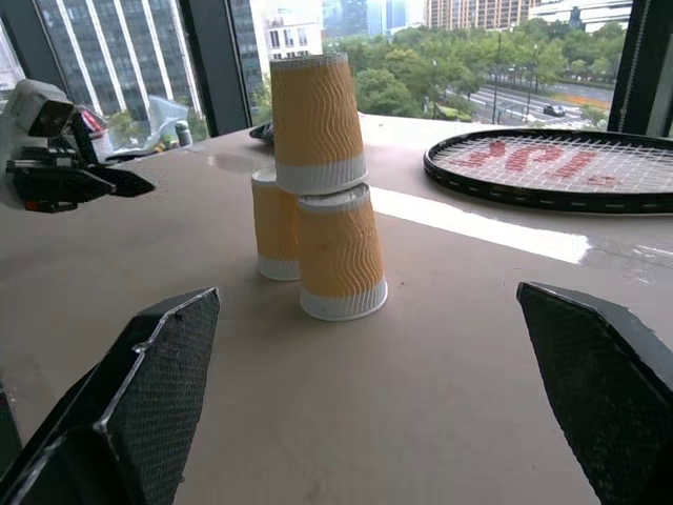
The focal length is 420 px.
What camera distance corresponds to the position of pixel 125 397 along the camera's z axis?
6.1cm

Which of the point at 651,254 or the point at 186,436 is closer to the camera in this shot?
the point at 186,436

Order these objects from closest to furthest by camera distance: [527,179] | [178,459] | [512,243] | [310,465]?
[178,459] < [310,465] < [512,243] < [527,179]

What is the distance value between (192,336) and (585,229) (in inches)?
14.45

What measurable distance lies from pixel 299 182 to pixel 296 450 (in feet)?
0.509

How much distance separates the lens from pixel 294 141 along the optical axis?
0.255 metres

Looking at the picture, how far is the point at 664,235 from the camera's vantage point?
1.087 ft

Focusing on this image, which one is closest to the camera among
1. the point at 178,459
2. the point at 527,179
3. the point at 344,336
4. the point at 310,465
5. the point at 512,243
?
the point at 178,459

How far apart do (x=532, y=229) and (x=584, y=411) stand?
320 mm

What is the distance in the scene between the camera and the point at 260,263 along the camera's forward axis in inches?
13.46

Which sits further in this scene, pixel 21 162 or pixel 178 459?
pixel 21 162

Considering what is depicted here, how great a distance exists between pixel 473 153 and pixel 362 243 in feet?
1.082

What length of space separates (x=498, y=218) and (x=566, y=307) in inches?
13.03

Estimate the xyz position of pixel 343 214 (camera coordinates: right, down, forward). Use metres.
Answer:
(0.009, -0.025, 0.261)

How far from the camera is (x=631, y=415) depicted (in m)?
0.064

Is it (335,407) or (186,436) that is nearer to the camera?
(186,436)

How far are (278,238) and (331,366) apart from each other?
117 millimetres

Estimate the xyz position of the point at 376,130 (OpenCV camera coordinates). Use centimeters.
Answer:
(8.7, -22.4, 75.3)

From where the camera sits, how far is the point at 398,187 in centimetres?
48.6

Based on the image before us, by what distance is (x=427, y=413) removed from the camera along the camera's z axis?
21.2 centimetres

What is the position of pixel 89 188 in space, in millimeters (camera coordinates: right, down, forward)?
(-233, -64, 400)

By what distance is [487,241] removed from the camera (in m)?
0.353

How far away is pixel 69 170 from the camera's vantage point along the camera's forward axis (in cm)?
38.9
